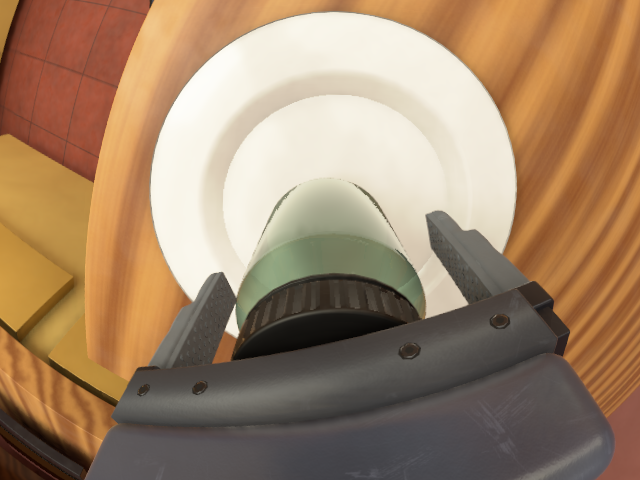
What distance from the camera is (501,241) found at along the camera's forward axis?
197mm

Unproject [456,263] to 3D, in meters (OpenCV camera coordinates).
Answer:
(0.054, 0.009, 0.111)

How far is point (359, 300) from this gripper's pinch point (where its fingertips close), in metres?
0.080

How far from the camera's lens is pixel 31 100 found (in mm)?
913

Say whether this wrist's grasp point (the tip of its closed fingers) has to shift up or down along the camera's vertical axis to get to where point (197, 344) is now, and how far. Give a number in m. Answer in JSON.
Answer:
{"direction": "down", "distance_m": 0.034}

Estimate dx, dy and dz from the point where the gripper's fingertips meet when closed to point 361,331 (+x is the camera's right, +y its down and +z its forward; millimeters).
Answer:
(8, 13, -82)

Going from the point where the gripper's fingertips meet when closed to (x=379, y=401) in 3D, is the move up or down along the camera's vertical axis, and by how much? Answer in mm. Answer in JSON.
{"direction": "down", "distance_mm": 19}

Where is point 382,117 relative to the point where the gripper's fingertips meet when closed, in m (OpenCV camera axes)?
(0.037, -0.087, 0.020)

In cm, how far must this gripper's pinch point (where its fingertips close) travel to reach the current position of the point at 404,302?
7.5

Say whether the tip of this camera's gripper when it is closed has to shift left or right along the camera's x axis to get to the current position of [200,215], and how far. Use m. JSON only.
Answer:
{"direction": "left", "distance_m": 0.084}

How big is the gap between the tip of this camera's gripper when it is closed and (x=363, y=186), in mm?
65

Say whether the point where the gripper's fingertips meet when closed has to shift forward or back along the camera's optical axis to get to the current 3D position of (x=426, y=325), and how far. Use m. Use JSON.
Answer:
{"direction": "back", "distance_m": 0.094}

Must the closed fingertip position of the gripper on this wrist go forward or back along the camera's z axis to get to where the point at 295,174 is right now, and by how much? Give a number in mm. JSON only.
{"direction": "forward", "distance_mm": 36}

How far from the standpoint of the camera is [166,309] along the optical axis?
24.5 centimetres

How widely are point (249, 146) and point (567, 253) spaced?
0.296m

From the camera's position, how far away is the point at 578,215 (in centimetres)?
20.6

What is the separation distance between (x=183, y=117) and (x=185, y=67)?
3.9cm

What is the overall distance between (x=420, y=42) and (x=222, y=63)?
0.117 m

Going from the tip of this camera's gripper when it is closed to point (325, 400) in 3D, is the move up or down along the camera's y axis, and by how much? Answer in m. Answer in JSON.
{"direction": "down", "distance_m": 0.021}

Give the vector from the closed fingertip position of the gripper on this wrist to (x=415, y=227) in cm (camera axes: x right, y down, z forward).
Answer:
(6.5, -1.9, 5.1)
